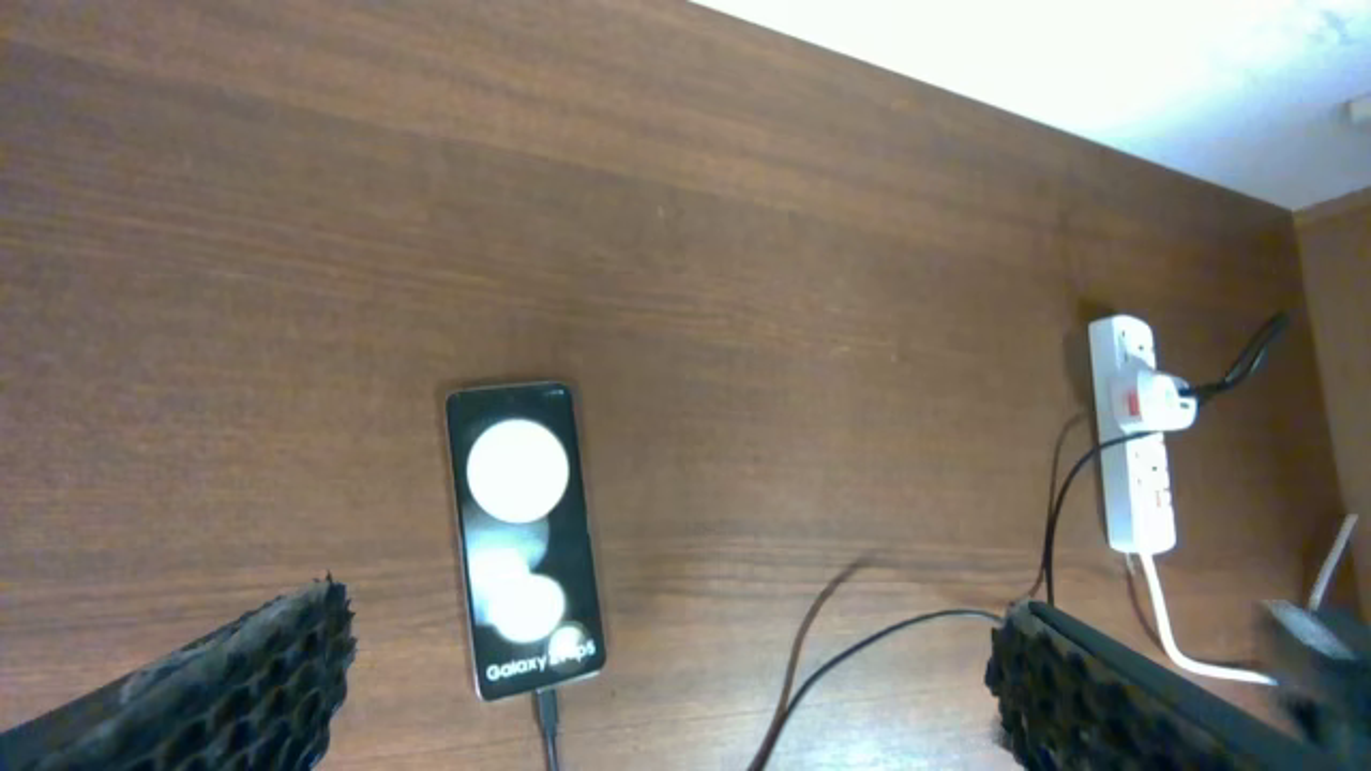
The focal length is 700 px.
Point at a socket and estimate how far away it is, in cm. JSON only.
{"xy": [1136, 478], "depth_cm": 59.2}
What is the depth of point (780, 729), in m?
0.437
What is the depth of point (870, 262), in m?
0.537
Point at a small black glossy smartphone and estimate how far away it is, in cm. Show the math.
Location: (536, 624)
Edges: (503, 386), (543, 686)
Apparent size = sqrt((543 - 503)^2 + (686 - 386)^2) = 303 px
Physical size: about 16.5 cm
Distance from the camera = focal length * physical size / apparent size = 700 * 16.5 / 303 = 38.1 cm
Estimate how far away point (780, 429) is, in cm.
47.5
